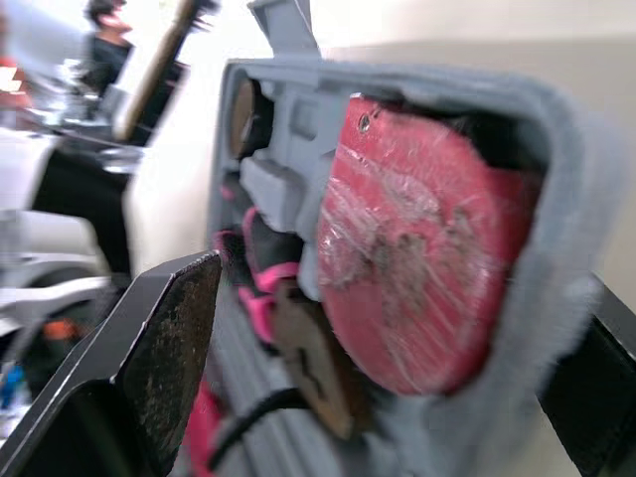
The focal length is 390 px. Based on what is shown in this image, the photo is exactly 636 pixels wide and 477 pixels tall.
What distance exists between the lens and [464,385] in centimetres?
7.3

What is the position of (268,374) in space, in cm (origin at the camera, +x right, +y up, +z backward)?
(-2.0, -5.3, -15.2)

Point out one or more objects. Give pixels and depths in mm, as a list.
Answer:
- red tape measure [416, 269]: 79 mm

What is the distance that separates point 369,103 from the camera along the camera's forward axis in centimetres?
9.7

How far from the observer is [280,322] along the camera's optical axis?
0.137 meters

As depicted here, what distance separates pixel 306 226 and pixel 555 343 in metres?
0.084

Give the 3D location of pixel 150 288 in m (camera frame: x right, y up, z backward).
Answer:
(-0.030, -0.009, -0.069)

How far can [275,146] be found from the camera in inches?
7.08

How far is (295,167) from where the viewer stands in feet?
0.505

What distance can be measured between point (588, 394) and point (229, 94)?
190mm

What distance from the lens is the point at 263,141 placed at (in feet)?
0.626

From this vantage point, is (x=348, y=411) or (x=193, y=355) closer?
(x=193, y=355)

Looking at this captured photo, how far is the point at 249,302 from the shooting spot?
0.522 ft

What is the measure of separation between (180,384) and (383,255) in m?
0.049

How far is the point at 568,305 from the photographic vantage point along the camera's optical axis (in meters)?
0.064

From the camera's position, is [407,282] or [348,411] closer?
[407,282]

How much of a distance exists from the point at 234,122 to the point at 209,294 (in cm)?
12.9

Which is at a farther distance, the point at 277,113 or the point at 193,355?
the point at 277,113
